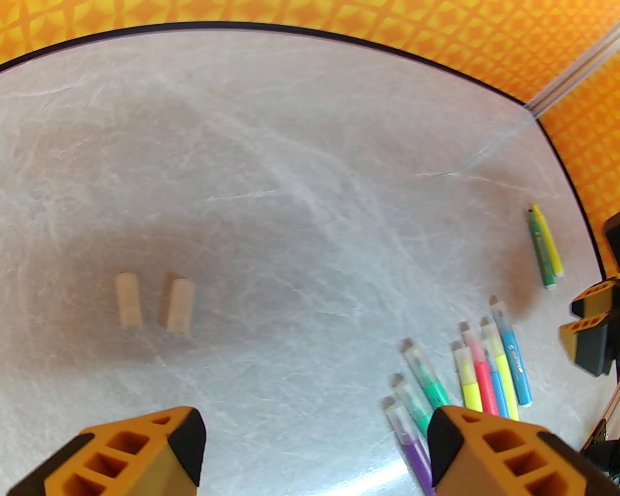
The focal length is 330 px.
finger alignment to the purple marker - 0.092 m to the right; 0.153 m down
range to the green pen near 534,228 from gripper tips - 0.448 m
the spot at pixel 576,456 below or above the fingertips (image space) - below
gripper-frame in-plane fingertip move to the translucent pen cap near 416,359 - 0.099 m to the right; 0.102 m down
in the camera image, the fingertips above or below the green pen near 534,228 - below
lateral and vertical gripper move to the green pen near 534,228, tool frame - 0.344 m to the right; 0.049 m down
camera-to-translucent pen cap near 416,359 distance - 0.248 m
